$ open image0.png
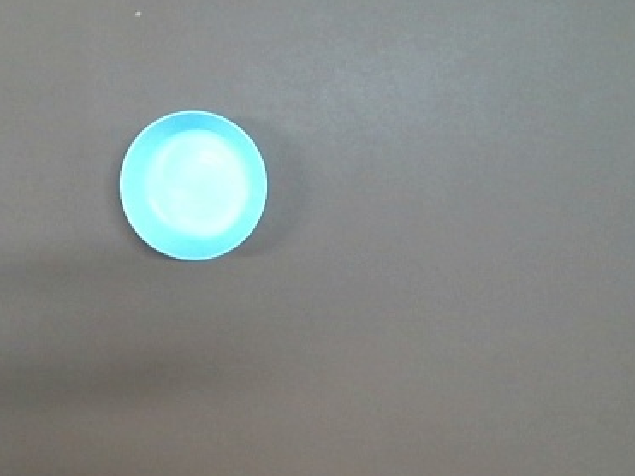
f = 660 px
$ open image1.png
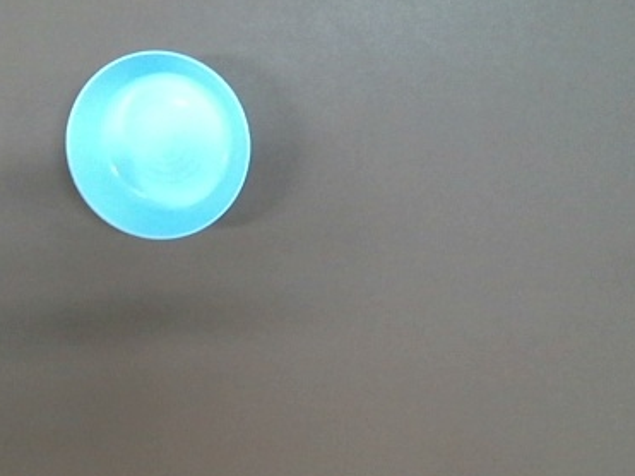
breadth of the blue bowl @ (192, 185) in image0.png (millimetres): 125
